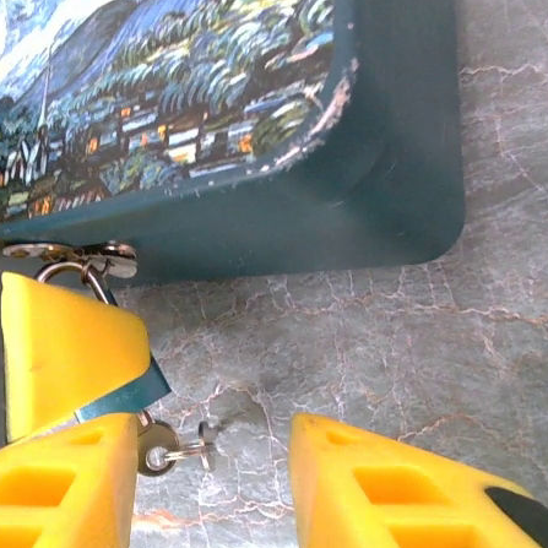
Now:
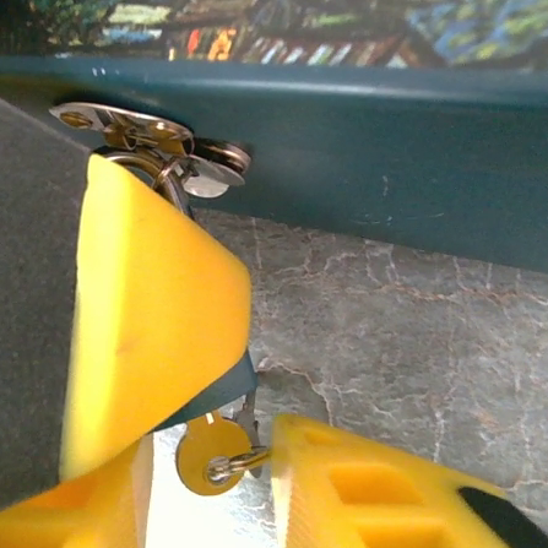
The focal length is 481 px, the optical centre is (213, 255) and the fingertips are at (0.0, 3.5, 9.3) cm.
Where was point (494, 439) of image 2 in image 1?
[377, 408]
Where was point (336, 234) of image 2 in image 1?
[246, 281]
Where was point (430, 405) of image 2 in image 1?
[331, 392]
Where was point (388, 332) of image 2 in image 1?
[293, 345]
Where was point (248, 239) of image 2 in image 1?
[194, 299]
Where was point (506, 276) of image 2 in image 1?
[363, 283]
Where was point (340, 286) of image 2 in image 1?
[257, 318]
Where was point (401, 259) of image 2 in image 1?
[293, 288]
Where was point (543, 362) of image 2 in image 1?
[398, 341]
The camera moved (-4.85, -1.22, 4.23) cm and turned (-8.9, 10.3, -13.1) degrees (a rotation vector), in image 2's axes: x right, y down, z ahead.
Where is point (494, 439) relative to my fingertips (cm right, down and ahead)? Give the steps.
Match in image 1: (377, 408)
Lens distortion: small
Corrected for the turn = (377, 408) rotated by (8.9, -10.3, 13.1) degrees = (254, 346)
Disparity in x = 254 − 494 = -240 px
Pixels from centre = 254 − 213 = 41 px
Depth = (focal length × move right − pixels from centre × move ahead) ÷ disparity = (481 × (-4.85) − 41 × 4.23) ÷ (-240) = (-2332.85 − 173.43) ÷ (-240) = -2506.28 ÷ (-240) = 10.4 cm
Right of the camera = (x − centre x) × depth ÷ focal length = (494 − 213) × 10.4 ÷ 481 = 6.1 cm
Down from the camera = (y − centre y) × depth ÷ focal length = (439 − 255) × 10.4 ÷ 481 = 4.0 cm
Offset = (right, down, depth) − fingertips = (6.1, 4.0, 10.4) − (0.0, 3.5, 9.3) = (6.1, 0.5, 1.1) cm
If I closed now, would that point be between the fingertips? no
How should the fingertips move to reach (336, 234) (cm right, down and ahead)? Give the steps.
Match in image 1: (246, 281)
Lens distortion: small
Corrected for the turn = (246, 281) rotated by (8.9, -10.3, 13.1) degrees = (162, 203)
Disparity in x = 162 − 336 = -174 px
Pixels from centre = 162 − 213 = -51 px
Depth = (focal length × move right − pixels from centre × move ahead) ÷ disparity = (481 × (-4.85) − (-51) × 4.23) ÷ (-174) = (-2332.85 − (-215.73)) ÷ (-174) = -2117.12 ÷ (-174) = 12.2 cm
Right of the camera = (x − centre x) × depth ÷ focal length = (336 − 213) × 12.2 ÷ 481 = 3.1 cm
Down from the camera = (y − centre y) × depth ÷ focal length = (234 − 255) × 12.2 ÷ 481 = -0.5 cm
Offset = (right, down, depth) − fingertips = (3.1, -0.5, 12.2) − (0.0, 3.5, 9.3) = (3.1, -4.0, 2.9) cm
If I closed now, would that point be between the fingertips? no
